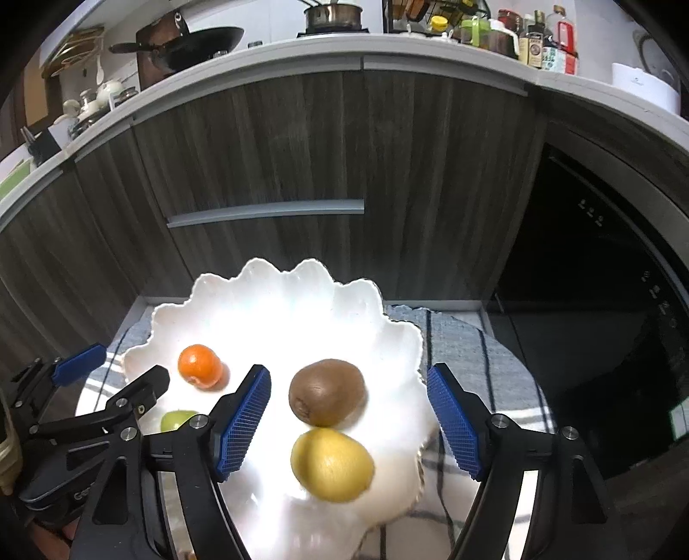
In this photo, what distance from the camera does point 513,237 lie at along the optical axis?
59.0 centimetres

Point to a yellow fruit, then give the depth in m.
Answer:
(331, 465), 0.145 m

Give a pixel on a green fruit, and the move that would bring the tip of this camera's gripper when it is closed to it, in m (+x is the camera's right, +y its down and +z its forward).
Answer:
(172, 420), offset (-0.145, 0.064, 0.034)

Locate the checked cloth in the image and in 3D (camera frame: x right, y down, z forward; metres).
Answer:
(473, 357), at (0.133, 0.065, 0.256)

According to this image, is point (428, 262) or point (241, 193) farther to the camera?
point (428, 262)

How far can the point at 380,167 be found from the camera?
52.8 centimetres

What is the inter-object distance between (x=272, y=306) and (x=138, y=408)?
0.596 ft

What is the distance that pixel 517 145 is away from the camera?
44.1 cm

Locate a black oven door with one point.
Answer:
[603,280]

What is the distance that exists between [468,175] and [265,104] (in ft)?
1.546

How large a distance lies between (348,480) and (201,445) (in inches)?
4.59

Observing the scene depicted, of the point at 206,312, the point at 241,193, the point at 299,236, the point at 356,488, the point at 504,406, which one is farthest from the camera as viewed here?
the point at 299,236

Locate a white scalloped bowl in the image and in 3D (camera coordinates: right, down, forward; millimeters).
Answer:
[267, 293], at (-84, -3, 268)

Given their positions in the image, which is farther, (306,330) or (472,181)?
(472,181)

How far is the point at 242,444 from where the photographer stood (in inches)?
3.08

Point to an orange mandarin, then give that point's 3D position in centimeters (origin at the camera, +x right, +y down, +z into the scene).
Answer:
[200,366], at (-13.7, 6.5, 21.2)

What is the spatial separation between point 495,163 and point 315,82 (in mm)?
424

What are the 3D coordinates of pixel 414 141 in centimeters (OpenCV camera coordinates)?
(13.6, -32.3, 47.6)

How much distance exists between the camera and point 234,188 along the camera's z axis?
572mm

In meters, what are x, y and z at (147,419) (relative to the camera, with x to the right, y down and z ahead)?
(-0.191, 0.118, 0.179)

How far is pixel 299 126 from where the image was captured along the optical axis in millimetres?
466

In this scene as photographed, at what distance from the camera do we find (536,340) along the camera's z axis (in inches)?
19.55

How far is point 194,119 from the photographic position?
1.404 feet
